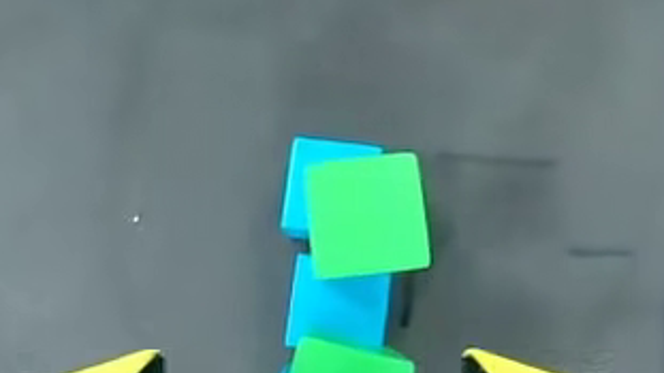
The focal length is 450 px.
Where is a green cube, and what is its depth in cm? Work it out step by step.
Position in the image: (366, 201)
Opposite edges: (361, 159), (373, 273)
Span in pixels = √((373 - 361)² + (273 - 159)²) = 115 px
Physical span ≈ 2.9 cm
Distance from the camera = focal length · physical span / span in pixels = 450 · 2.9 / 115 = 11.3 cm
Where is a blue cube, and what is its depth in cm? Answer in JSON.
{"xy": [308, 150], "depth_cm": 14.6}
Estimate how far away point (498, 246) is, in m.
0.169
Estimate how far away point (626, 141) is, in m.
0.178
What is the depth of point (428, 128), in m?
0.179
